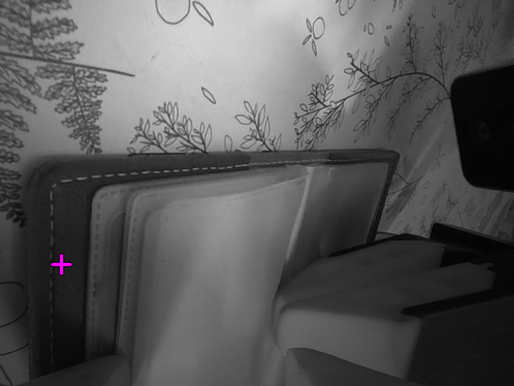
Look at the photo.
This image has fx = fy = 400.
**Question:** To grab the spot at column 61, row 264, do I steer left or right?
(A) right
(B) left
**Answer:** (B) left

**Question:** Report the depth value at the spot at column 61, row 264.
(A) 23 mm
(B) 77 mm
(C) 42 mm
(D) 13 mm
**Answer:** (B) 77 mm

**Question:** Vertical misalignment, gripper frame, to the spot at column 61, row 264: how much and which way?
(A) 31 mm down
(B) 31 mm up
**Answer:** (B) 31 mm up

